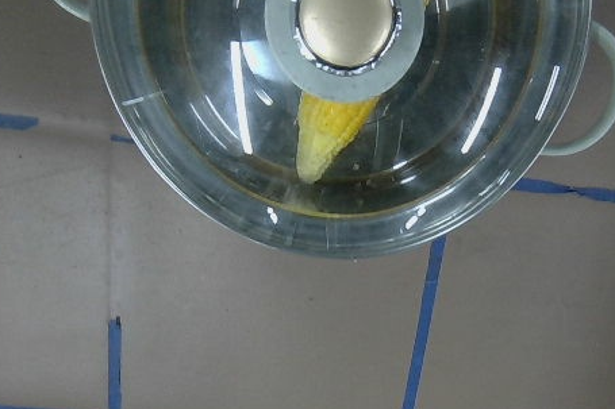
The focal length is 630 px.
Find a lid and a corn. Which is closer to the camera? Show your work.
Lid: at (268, 135), depth ~ 41.5 cm
Corn: at (330, 124), depth ~ 36.6 cm
Comparison: 36.6 < 41.5
Closer to the camera: corn
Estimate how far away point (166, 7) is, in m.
0.340
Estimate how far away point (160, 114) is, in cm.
32.6
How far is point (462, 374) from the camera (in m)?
0.523
